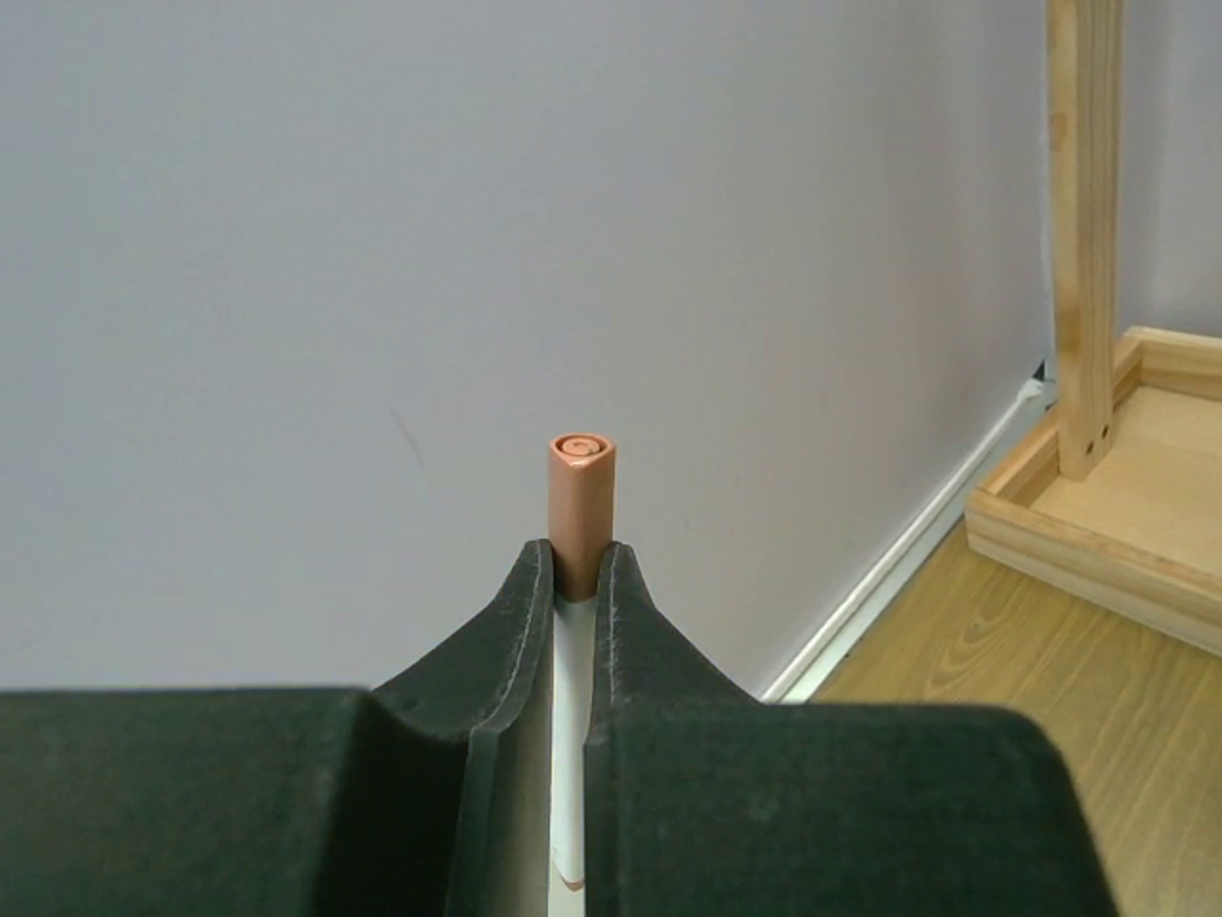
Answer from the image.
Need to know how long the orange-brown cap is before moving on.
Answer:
31 mm
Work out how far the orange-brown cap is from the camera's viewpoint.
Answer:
134 mm
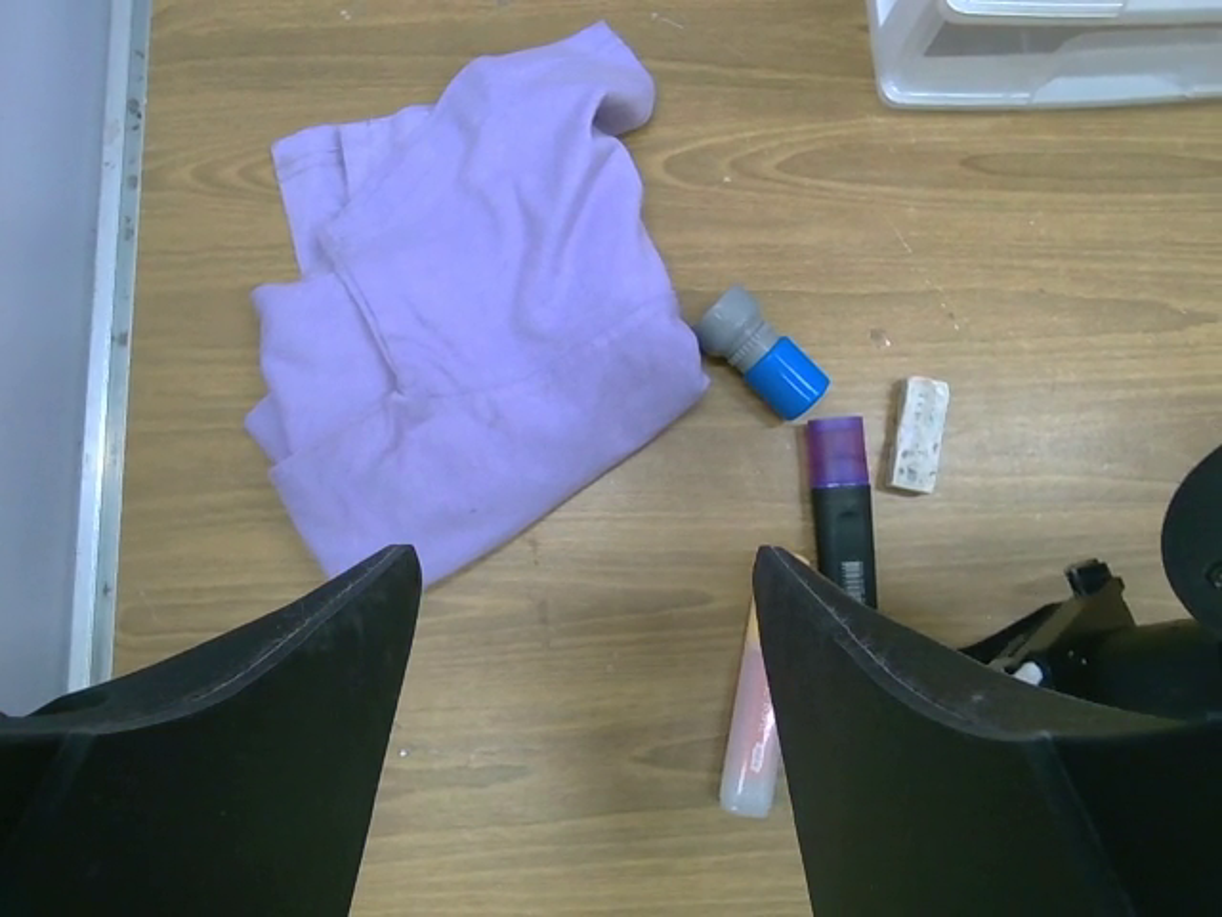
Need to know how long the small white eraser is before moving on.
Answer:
57 mm
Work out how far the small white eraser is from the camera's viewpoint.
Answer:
351 mm
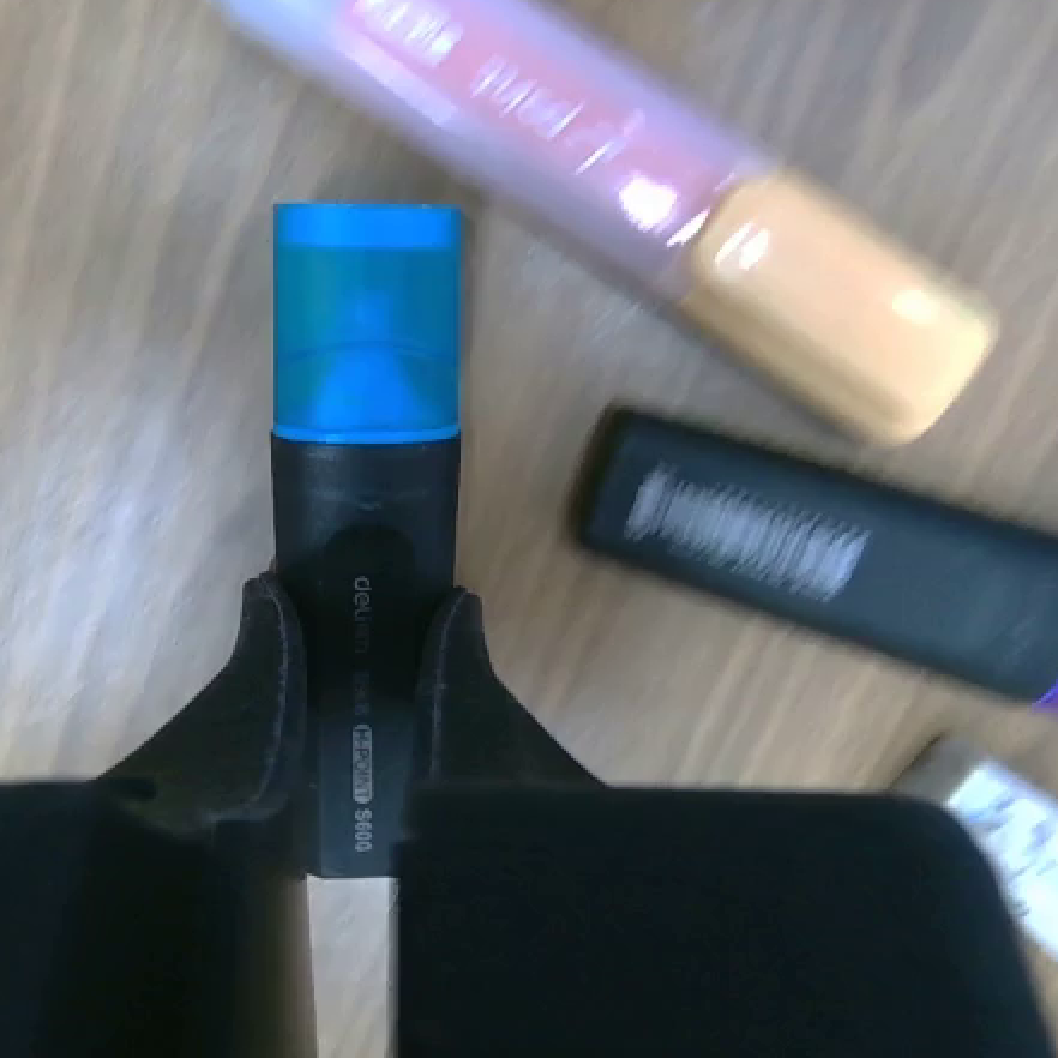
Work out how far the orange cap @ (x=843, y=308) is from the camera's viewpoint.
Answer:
122 mm
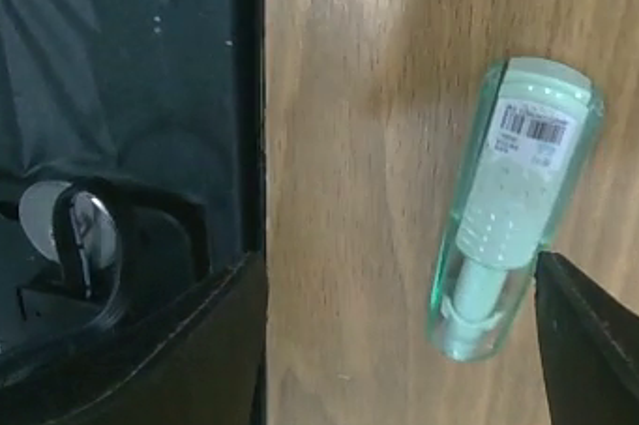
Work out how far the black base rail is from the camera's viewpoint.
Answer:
176 mm
